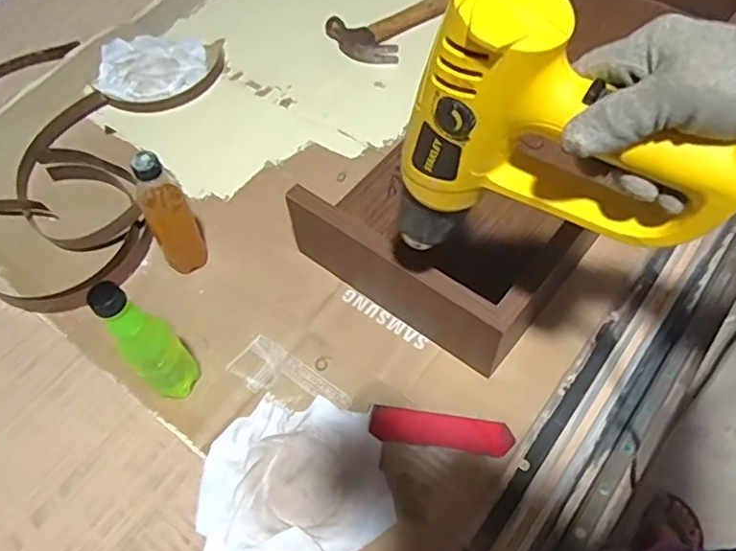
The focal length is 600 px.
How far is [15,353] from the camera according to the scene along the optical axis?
71.8cm

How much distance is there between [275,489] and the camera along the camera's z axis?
59.7cm

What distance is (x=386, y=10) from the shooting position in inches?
40.10

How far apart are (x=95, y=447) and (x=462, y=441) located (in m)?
0.40

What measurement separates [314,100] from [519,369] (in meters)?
0.51

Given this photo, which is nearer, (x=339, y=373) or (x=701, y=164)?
(x=701, y=164)

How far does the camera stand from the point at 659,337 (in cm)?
77.8

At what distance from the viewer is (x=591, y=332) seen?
28.04 inches

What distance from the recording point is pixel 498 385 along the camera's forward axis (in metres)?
0.67

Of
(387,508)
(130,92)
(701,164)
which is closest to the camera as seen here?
(701,164)

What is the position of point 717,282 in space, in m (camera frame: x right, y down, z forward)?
(0.471, 0.010, 0.831)

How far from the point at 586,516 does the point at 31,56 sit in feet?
3.57

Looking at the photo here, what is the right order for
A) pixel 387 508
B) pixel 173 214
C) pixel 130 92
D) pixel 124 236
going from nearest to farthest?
pixel 387 508
pixel 173 214
pixel 124 236
pixel 130 92

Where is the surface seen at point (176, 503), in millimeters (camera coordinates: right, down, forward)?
(-201, 239, 617)

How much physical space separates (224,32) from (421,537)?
33.68 inches

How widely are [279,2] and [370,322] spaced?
64.9 cm

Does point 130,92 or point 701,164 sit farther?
point 130,92

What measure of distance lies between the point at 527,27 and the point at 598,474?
0.55 meters

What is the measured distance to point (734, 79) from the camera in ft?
0.99

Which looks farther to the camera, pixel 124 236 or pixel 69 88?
pixel 69 88

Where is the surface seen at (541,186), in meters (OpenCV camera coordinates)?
(0.120, -0.061, 0.426)

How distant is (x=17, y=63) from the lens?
3.307 ft

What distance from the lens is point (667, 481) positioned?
1.25m
